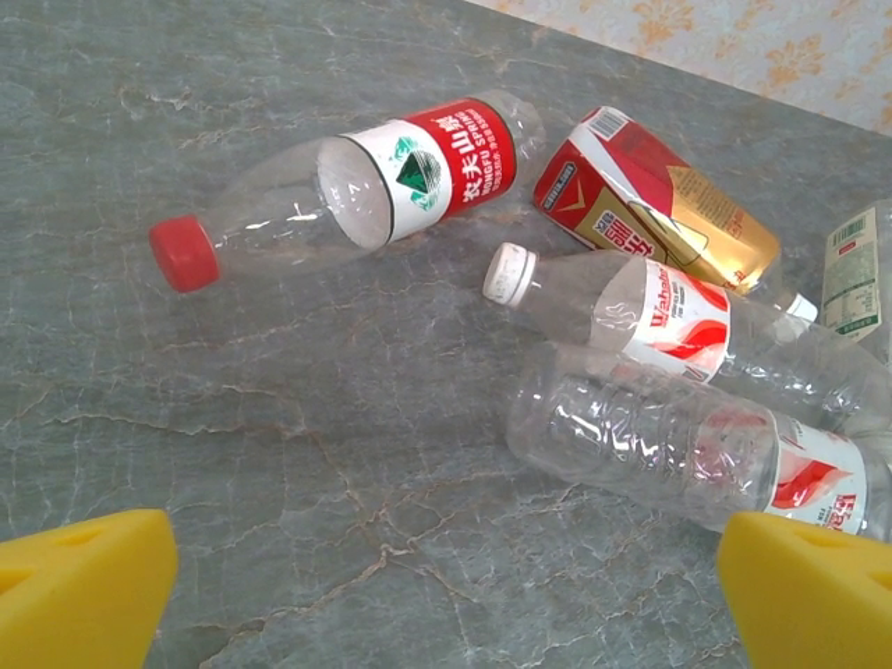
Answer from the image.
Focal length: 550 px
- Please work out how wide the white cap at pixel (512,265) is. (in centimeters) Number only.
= 2
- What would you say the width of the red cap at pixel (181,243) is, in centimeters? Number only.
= 2
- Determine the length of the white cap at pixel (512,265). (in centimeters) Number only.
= 3
